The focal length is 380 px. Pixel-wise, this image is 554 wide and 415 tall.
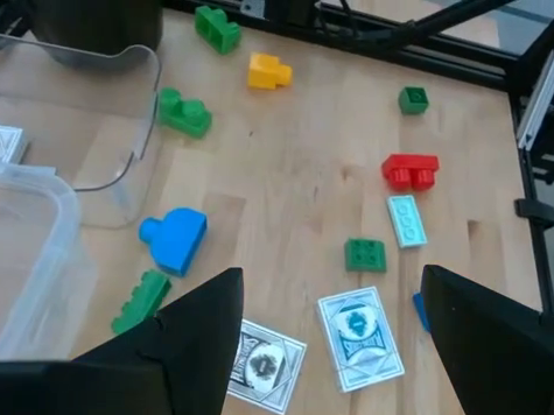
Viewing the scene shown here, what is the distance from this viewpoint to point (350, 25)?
570 mm

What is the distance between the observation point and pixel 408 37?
537mm

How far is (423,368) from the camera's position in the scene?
380mm

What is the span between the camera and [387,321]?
0.398m

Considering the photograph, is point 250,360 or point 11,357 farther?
point 250,360

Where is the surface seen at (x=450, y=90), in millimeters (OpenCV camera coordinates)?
(268, -181, 569)

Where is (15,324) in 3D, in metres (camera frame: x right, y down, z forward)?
(-0.150, 0.067, 0.221)

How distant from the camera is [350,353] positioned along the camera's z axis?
36.0 cm

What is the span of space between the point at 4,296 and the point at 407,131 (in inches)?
19.79

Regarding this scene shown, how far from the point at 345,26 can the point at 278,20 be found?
4.11 inches

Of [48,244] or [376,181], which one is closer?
[48,244]

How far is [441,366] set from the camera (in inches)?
15.08

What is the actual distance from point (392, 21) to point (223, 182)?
381mm

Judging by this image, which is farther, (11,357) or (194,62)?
(194,62)

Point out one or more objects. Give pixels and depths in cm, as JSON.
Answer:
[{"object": "green block", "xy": [138, 303], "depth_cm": 34.6}, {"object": "blue block", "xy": [173, 237], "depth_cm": 37.7}, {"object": "red block", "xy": [412, 171], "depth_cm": 46.5}]

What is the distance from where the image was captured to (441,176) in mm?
493

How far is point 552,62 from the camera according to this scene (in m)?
0.504

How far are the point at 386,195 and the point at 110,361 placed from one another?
0.443 m
